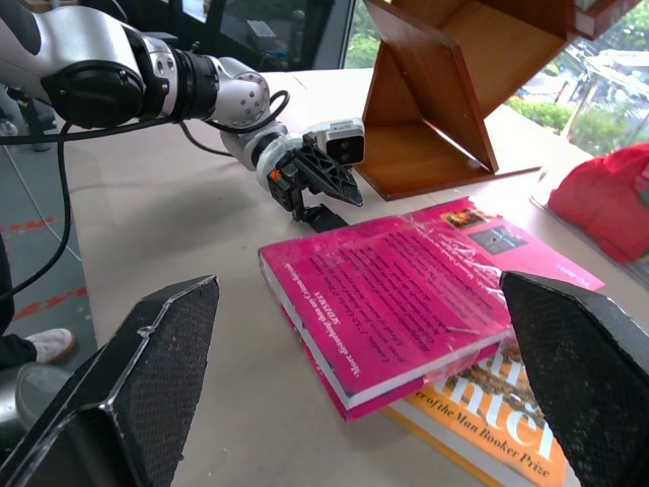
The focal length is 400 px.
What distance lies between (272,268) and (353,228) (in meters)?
0.081

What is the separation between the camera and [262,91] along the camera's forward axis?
371 mm

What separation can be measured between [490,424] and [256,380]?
0.150m

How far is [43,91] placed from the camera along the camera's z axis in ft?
0.860

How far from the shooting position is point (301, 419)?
25.1cm

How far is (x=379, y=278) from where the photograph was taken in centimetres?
28.8

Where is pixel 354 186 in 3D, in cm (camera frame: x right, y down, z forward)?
(2.9, -4.6, 32.8)

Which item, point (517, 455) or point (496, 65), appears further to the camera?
point (496, 65)

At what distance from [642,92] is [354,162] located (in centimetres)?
27.2

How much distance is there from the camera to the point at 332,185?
0.323 meters

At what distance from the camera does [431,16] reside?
49.2 centimetres

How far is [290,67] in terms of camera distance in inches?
37.76

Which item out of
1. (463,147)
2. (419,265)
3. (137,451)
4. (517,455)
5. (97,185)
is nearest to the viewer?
(137,451)

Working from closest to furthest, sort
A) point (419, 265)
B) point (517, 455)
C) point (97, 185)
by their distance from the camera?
point (517, 455) → point (419, 265) → point (97, 185)

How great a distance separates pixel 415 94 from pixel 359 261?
324 millimetres

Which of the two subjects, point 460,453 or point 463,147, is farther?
point 463,147

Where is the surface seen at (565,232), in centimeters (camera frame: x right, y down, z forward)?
(27.2, -1.1, 43.6)

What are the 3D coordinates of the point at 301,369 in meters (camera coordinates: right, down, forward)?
(-0.012, 0.088, 0.276)

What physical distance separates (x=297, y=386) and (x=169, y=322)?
0.690 ft

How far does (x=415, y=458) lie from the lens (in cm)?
24.2

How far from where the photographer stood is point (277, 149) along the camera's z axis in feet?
1.155

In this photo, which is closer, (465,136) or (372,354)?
(372,354)

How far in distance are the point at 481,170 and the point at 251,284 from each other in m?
0.336
